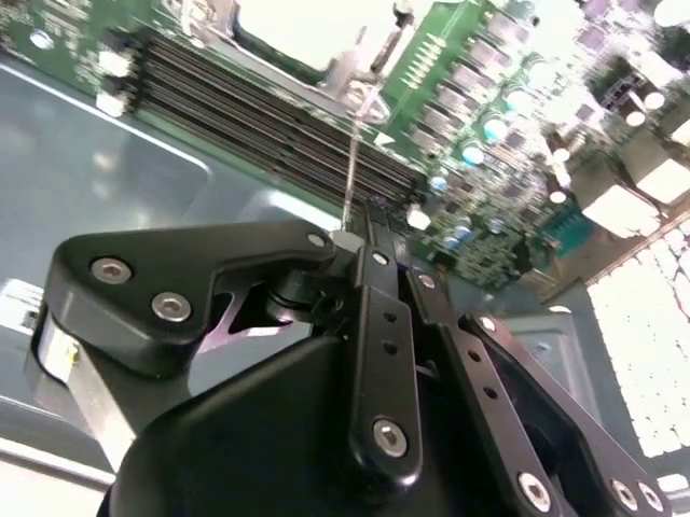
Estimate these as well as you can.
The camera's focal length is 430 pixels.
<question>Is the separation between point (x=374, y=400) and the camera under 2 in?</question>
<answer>no</answer>
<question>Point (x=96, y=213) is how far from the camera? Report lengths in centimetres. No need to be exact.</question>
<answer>17 cm</answer>
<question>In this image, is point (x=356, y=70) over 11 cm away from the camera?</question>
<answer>yes</answer>
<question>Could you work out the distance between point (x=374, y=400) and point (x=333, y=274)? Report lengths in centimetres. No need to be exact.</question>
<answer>5 cm</answer>
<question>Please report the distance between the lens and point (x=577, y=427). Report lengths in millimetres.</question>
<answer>88 mm</answer>
